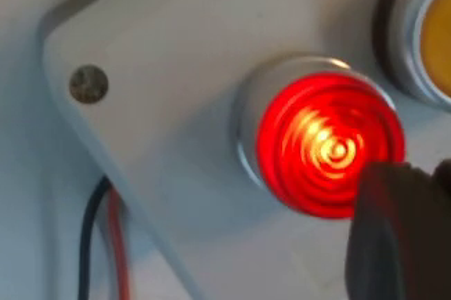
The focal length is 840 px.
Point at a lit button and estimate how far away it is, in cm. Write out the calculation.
Location: (328, 143)
Edges: (264, 185), (363, 76)
Apparent span = sqrt((363 - 264)^2 + (185 - 76)^2) = 147 px
True span ≈ 2.4 cm
Distance from the camera = focal length * true span / apparent span = 840 * 2.4 / 147 = 13.7 cm
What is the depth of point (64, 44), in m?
0.15
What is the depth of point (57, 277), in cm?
22.3
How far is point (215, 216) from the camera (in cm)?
15.3
